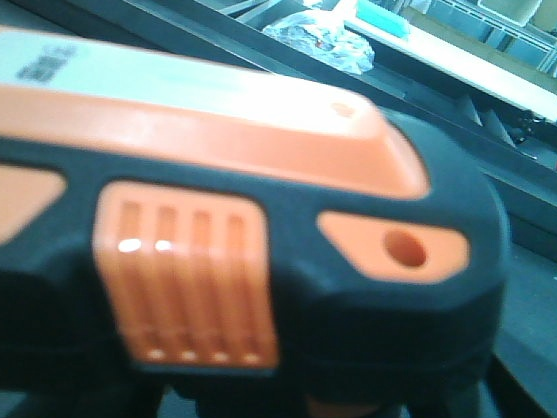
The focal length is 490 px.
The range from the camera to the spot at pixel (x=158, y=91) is 2.9 in.
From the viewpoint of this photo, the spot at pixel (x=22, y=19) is 26.6 in away.
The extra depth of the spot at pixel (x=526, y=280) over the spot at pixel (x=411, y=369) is 22.7 in.
